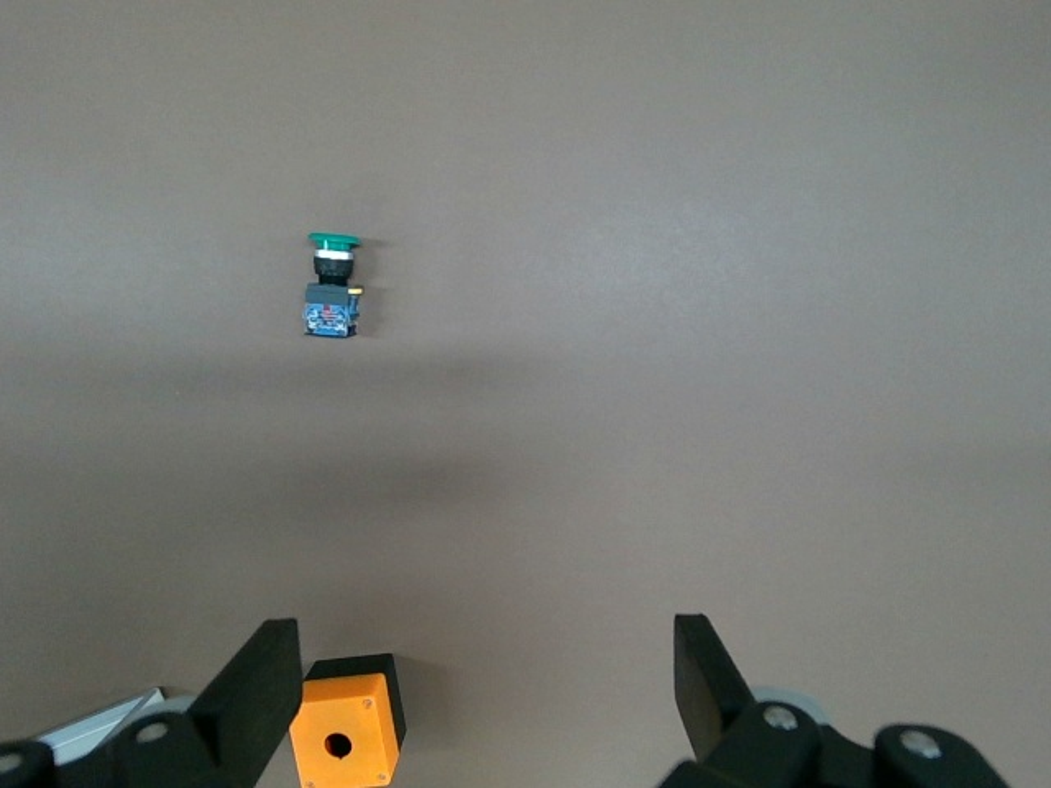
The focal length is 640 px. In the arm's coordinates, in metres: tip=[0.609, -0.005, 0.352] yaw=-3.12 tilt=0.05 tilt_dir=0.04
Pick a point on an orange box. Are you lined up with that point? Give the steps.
Orange box: pixel (345, 733)
Going straight down, the gripper lands at: (534, 417)
Offset right in the image: about -0.149 m
Offset up in the image: about -0.241 m
Image right, in the arm's axes = (cos(yaw), sin(yaw)) = (cos(-3.12), sin(-3.12)) = (-1.000, -0.022)
Image up, in the arm's axes = (-sin(yaw), cos(yaw)) = (0.022, -1.000)
Move = offset right * image right + offset up * image up = -0.149 * (-1.000, -0.022) + (-0.241) * (0.022, -1.000) = (0.144, 0.244) m
Goal = tip + move = (0.609, -0.005) + (0.144, 0.244) = (0.753, 0.239) m
Distance to move = sqrt(0.144^2 + 0.244^2) = 0.283 m
Lined up (within 0.02 m)? 0.283 >= 0.02, so no
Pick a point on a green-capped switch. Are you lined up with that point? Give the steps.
Green-capped switch: pixel (334, 289)
Going straight down, the gripper lands at: (534, 417)
Offset right in the image: about -0.150 m
Offset up in the image: about 0.104 m
Image right, in the arm's axes = (cos(yaw), sin(yaw)) = (cos(-3.12), sin(-3.12)) = (-1.000, -0.022)
Image up, in the arm's axes = (-sin(yaw), cos(yaw)) = (0.022, -1.000)
Move = offset right * image right + offset up * image up = -0.150 * (-1.000, -0.022) + 0.104 * (0.022, -1.000) = (0.152, -0.101) m
Goal = tip + move = (0.609, -0.005) + (0.152, -0.101) = (0.761, -0.106) m
Distance to move = sqrt(0.152^2 + (-0.101)^2) = 0.182 m
Lined up (within 0.02 m)? 0.182 >= 0.02, so no
